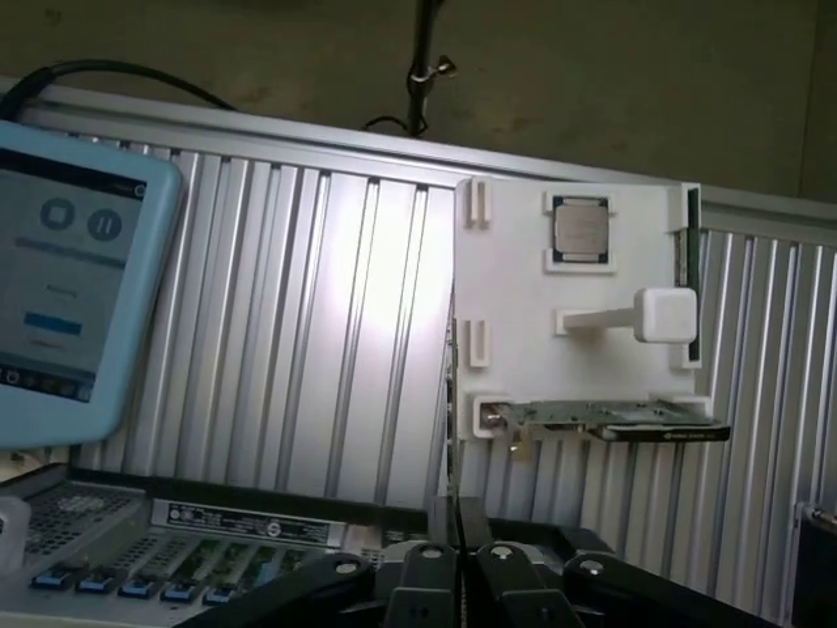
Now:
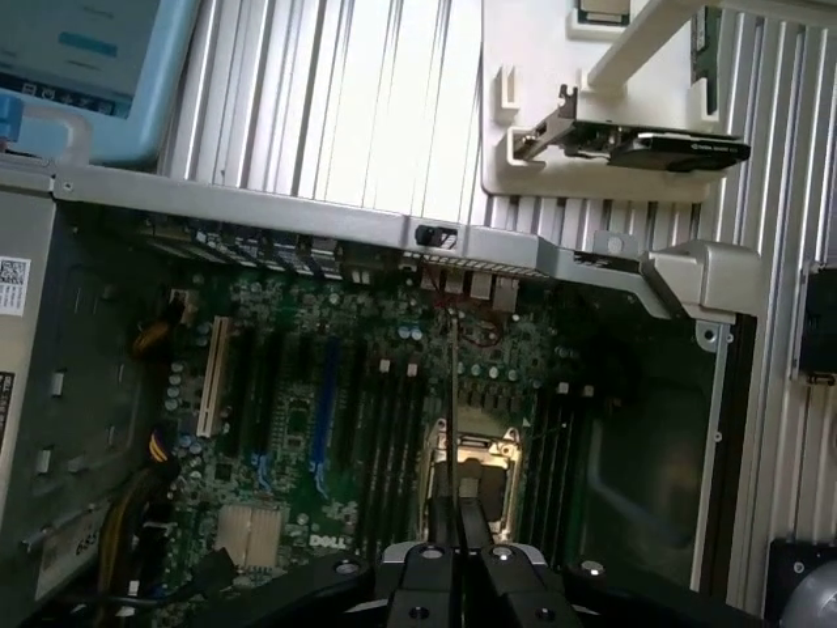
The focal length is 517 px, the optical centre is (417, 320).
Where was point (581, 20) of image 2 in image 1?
[556, 260]
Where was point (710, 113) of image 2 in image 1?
[693, 359]
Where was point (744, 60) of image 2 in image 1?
[734, 282]
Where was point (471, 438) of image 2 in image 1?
out of view
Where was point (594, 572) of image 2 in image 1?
on the gripper
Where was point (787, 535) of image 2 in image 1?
out of view
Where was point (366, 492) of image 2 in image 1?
out of view
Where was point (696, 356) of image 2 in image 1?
out of view
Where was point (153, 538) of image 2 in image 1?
out of view
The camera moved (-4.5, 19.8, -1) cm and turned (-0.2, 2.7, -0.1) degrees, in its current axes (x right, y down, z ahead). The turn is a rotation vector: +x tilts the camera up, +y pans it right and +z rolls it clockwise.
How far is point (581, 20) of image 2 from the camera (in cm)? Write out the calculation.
Same point in image 1: (556, 260)
Lens distortion: small
With the camera's turn undone = (556, 260) rotated by (0.2, -2.7, 0.1) degrees = (530, 259)
Disparity in y = 259 − 20 = 239 px
Pixels from centre = 259 − 320 = -61 px
Depth = (focal length × move down − pixels from centre × move ahead) / disparity = (517 × 19.8 − (-61) × (-1)) / 239 = (10236.6 − 61) / 239 = 10175.6 / 239 = 42.6 cm
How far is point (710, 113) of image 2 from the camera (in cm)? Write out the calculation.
Same point in image 1: (693, 359)
Lens distortion: small
With the camera's turn undone = (693, 359) rotated by (0.2, -2.7, 0.1) degrees = (662, 357)
Disparity in y = 357 − 113 = 244 px
Pixels from centre = 357 − 320 = 37 px
Depth = (focal length × move down − pixels from centre × move ahead) / disparity = (517 × 19.8 − 37 × (-1)) / 244 = (10236.6 − (-37)) / 244 = 10273.6 / 244 = 42.1 cm
